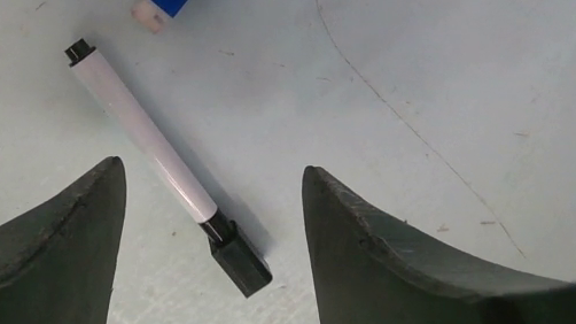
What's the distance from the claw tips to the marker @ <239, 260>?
It's 0.039 meters.
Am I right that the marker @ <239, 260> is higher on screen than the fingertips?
No.
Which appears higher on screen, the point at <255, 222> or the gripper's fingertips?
The gripper's fingertips are higher in the image.
